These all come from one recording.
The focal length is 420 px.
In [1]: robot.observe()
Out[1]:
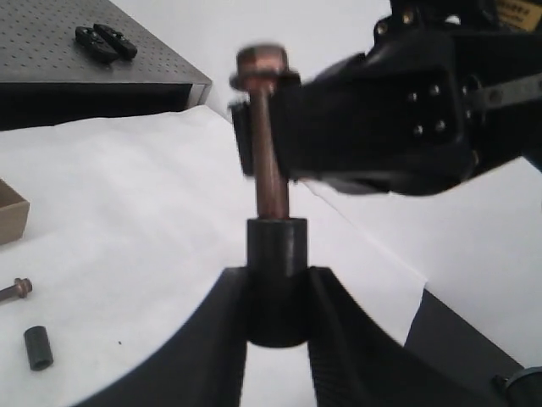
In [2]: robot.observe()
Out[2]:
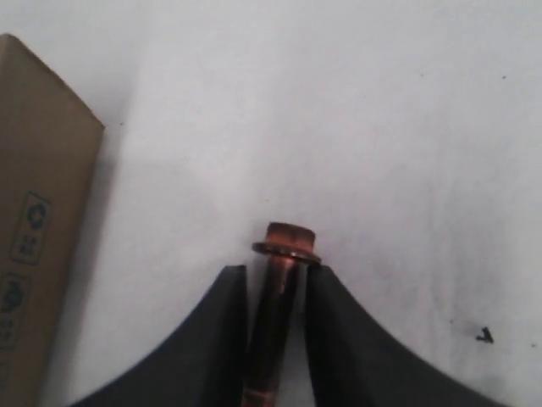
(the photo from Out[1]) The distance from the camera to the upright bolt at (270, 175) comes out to 12 centimetres.
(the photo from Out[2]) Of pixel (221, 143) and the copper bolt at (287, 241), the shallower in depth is the copper bolt at (287, 241).
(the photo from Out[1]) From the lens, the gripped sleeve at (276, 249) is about 11 centimetres away.
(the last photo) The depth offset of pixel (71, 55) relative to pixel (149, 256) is 3 centimetres.
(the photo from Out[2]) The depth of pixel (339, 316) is 9 centimetres.
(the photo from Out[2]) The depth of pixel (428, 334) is 13 centimetres.
